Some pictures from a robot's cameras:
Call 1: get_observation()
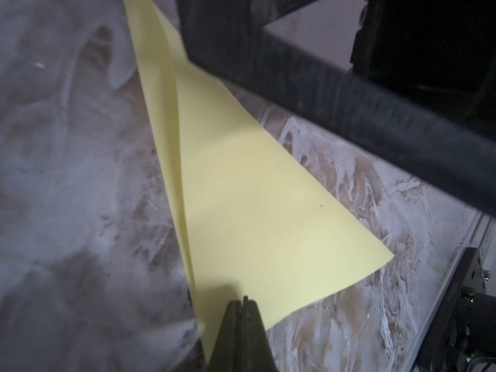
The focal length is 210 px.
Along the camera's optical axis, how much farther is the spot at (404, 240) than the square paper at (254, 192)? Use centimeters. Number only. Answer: 8.9
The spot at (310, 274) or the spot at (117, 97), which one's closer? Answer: spot at (117, 97)
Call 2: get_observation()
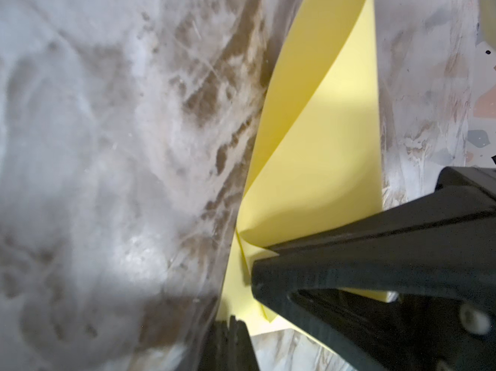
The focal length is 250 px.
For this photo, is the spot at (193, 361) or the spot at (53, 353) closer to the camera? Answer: spot at (53, 353)
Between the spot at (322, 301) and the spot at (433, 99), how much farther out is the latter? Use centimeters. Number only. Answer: 17.5
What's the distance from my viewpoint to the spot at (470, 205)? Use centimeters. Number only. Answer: 8.9
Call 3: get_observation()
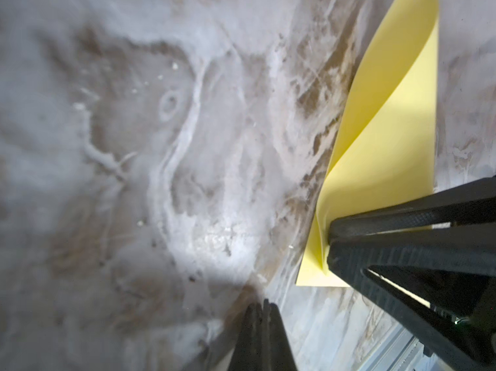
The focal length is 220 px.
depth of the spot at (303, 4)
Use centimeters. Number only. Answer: 8.9
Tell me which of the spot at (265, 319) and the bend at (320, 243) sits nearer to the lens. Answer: spot at (265, 319)
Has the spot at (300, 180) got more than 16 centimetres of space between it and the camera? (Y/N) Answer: N
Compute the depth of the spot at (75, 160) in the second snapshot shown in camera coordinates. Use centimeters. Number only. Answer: 5.8
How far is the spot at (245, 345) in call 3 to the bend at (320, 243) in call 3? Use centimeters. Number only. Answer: 6.2
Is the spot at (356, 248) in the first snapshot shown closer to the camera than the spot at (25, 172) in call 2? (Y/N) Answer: N
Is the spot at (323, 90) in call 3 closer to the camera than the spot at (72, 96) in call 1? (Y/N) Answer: N
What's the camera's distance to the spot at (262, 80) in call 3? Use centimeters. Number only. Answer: 8.4
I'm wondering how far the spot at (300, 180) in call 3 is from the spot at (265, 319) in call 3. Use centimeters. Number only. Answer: 5.6
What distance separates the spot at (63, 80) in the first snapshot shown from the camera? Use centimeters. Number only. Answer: 6.8
